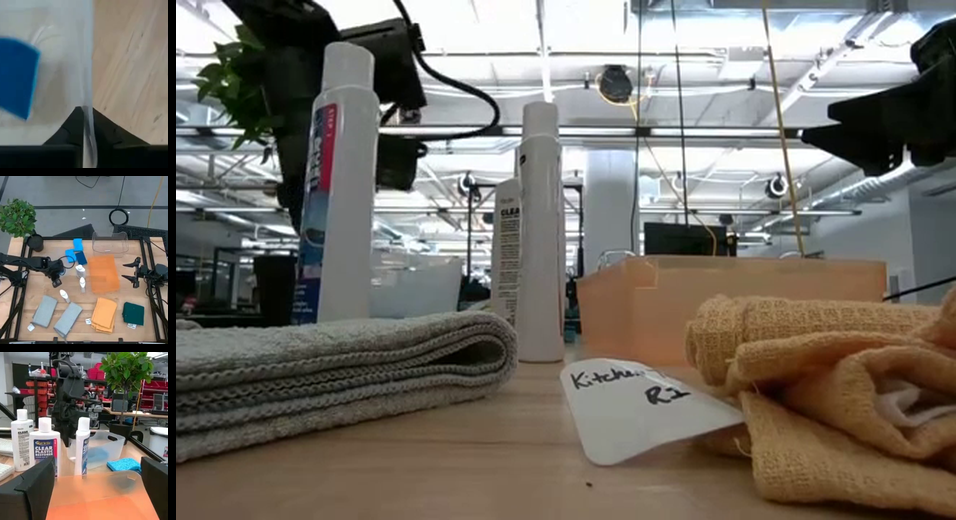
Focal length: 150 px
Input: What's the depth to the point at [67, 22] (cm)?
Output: The camera is separated from the point at [67, 22] by 14.9cm.
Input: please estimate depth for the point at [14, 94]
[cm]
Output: The range from the camera to the point at [14, 94] is 14.3cm.
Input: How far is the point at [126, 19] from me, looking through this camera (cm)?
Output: The distance from the camera to the point at [126, 19] comes out to 16.4cm.
